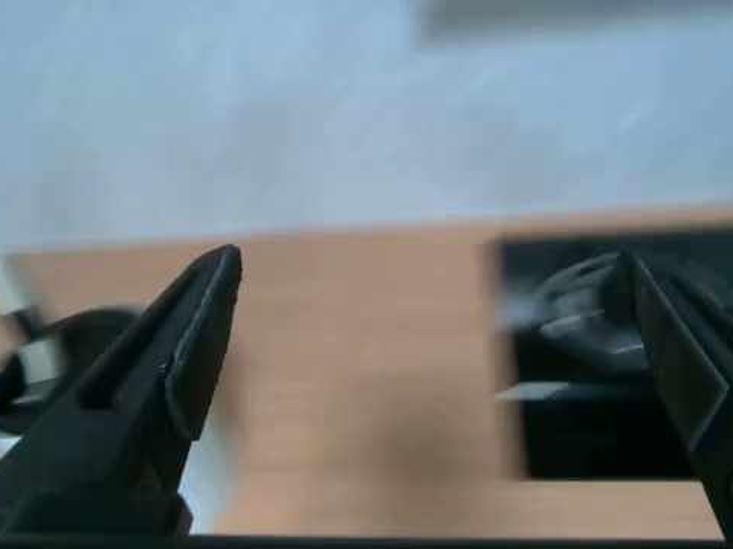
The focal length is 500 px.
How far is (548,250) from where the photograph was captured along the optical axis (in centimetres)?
79.5

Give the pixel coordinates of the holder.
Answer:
[46,398]

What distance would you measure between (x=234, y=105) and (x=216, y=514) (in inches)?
23.87

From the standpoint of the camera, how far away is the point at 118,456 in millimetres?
69

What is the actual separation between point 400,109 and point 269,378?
463 mm

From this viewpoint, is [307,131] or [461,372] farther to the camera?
[307,131]

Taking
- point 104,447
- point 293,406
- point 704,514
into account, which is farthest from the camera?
point 293,406

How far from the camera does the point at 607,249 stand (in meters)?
0.782

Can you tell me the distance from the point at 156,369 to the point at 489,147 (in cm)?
81.4

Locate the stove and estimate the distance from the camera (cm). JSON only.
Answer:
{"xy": [581, 435], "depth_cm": 53.6}

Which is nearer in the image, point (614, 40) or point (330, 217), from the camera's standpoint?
point (614, 40)

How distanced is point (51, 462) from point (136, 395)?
0.014 m

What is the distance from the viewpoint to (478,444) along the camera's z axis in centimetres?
54.7

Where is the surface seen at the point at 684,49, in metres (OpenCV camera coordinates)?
(0.472, -0.335, 0.710)

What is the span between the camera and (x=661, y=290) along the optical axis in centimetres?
10.0

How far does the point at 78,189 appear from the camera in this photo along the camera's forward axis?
950mm

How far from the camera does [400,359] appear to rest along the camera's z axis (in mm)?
664

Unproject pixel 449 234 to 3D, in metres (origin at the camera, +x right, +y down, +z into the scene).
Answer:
(0.148, -0.071, 0.879)

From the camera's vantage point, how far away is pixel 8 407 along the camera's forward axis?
1.331 feet
